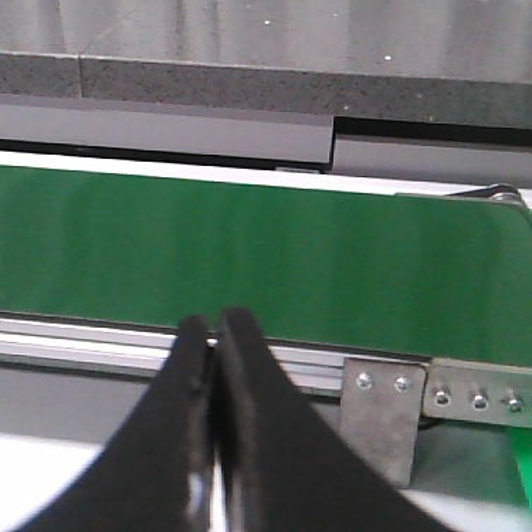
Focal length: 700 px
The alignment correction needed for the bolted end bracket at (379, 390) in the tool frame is 0.068 meters to the right and 0.120 meters down.
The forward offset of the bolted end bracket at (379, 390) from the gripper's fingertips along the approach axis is 0.150 meters.
